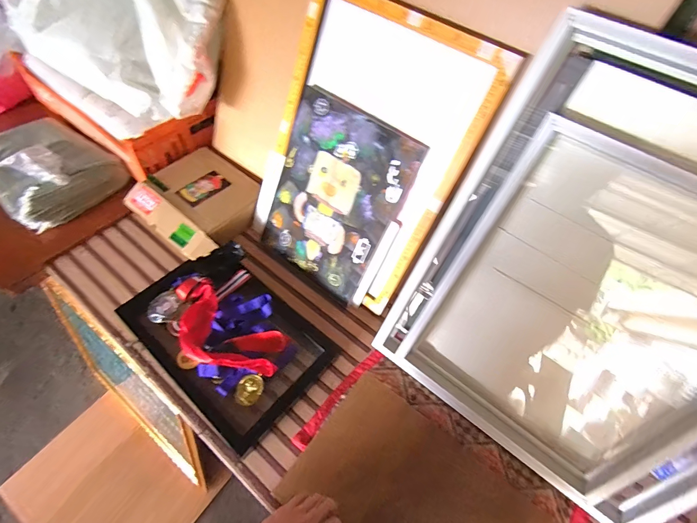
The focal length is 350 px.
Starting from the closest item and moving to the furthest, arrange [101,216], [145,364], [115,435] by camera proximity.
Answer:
[145,364] → [101,216] → [115,435]

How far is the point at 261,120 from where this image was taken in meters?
1.025

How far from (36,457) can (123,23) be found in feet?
4.644

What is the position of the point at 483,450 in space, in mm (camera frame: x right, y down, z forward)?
(257, 359, 668)

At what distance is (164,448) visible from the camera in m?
1.282

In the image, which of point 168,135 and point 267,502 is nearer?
point 267,502

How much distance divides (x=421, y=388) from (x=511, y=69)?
591mm

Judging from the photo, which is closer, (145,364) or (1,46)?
(145,364)

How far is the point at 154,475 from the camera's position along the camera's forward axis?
1238 mm

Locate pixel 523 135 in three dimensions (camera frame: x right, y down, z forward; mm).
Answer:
(270, -194, 541)

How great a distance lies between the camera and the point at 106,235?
2.998 ft

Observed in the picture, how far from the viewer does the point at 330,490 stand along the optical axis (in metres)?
0.622

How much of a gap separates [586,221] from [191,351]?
1236 millimetres

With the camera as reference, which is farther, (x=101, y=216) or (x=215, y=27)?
(x=101, y=216)

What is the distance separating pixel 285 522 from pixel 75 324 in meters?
1.045

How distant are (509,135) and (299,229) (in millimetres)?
485

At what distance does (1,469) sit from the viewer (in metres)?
1.314

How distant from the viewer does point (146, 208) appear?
89.7 cm

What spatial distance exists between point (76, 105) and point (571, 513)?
5.014 ft

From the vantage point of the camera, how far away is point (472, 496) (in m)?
0.634

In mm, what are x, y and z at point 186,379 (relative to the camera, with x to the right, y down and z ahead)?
(-333, 243, 721)

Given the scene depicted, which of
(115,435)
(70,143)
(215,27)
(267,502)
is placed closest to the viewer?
(267,502)

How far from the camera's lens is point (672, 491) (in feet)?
1.794
